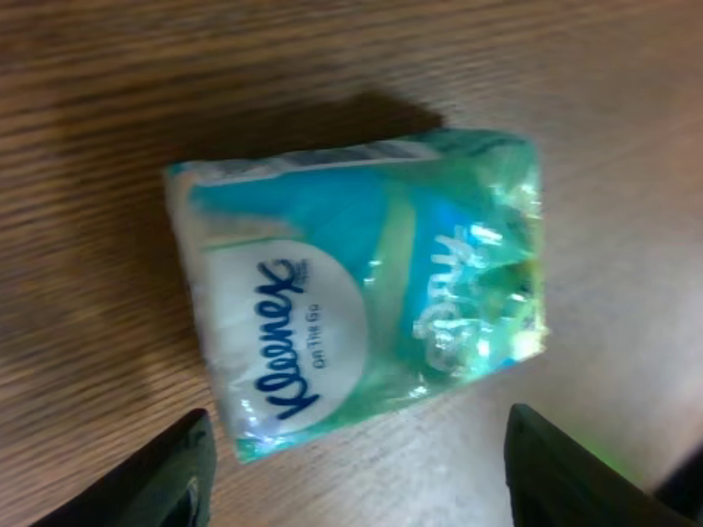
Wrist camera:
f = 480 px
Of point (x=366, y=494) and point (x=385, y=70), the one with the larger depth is point (x=366, y=494).
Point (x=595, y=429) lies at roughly 21.7 cm from the camera.
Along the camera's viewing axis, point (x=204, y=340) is 7.6 cm out.
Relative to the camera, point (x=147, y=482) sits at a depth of 6.7 cm.
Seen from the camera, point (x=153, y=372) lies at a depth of 10.1 cm.
